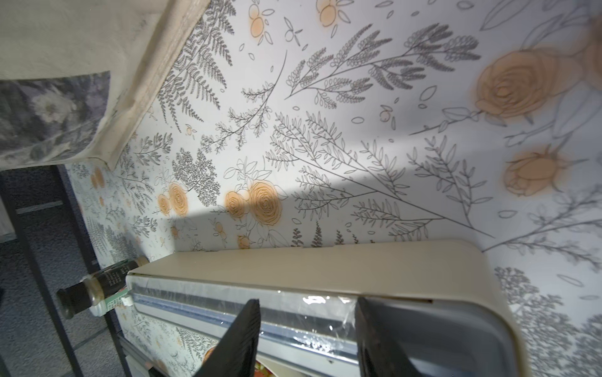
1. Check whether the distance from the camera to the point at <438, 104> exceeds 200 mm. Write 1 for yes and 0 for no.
0
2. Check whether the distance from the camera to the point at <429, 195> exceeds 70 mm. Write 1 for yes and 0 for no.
1
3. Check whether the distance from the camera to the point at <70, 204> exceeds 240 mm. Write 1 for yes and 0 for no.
1
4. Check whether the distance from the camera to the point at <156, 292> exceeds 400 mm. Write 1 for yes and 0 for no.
0
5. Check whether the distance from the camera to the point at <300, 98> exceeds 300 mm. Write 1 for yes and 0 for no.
0
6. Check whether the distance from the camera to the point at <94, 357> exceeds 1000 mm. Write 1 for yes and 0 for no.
0
